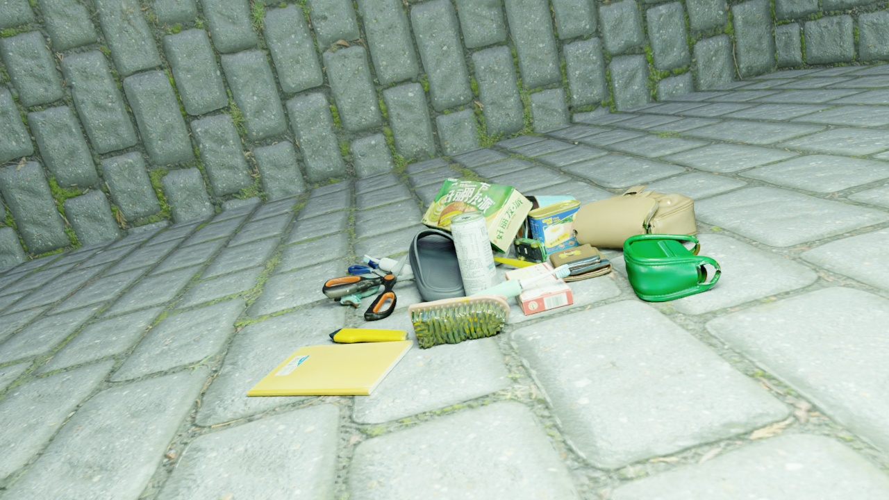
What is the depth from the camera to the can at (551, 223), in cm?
122.5
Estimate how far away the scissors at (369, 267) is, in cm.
138.3
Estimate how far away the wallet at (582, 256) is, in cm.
109.1
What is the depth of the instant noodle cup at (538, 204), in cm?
130.0
